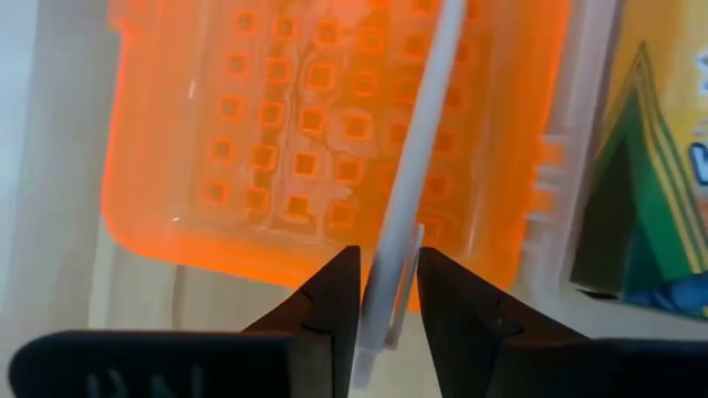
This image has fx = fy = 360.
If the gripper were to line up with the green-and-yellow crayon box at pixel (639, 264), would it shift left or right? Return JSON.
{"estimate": "right"}
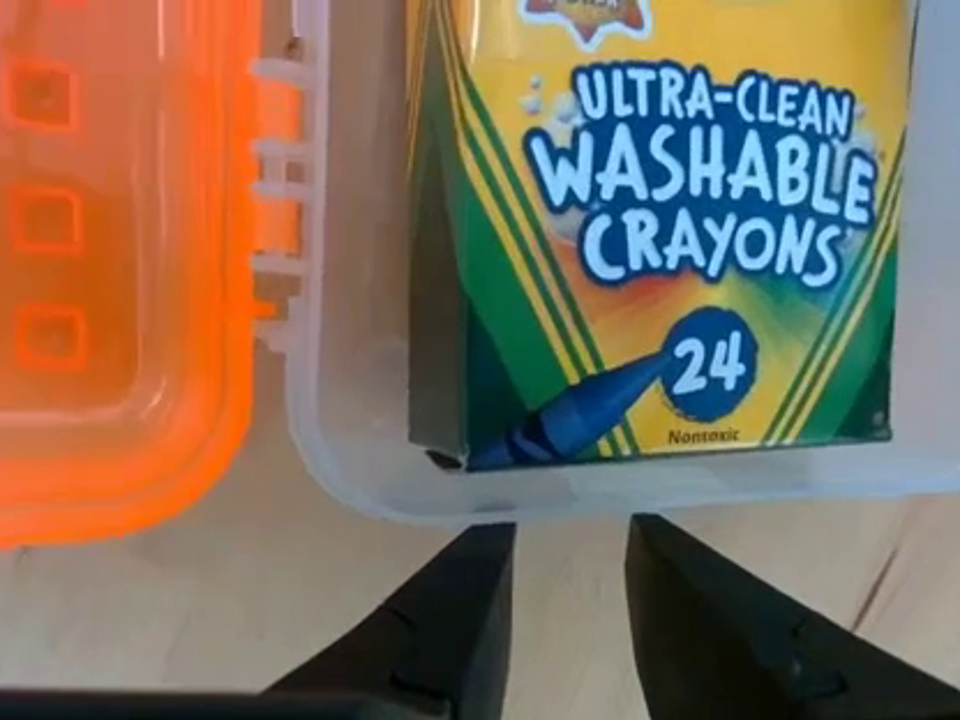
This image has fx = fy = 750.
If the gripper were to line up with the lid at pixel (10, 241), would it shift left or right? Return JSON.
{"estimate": "left"}
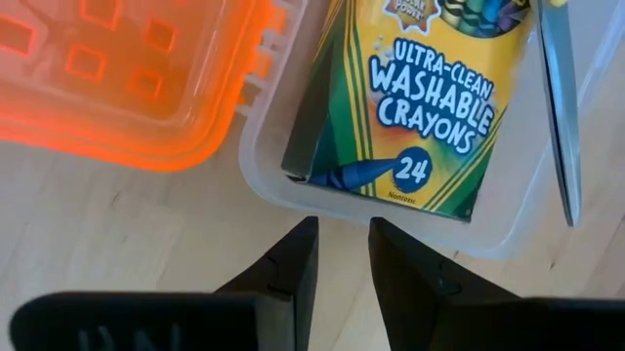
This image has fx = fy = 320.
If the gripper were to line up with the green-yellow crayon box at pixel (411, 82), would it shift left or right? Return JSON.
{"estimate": "right"}
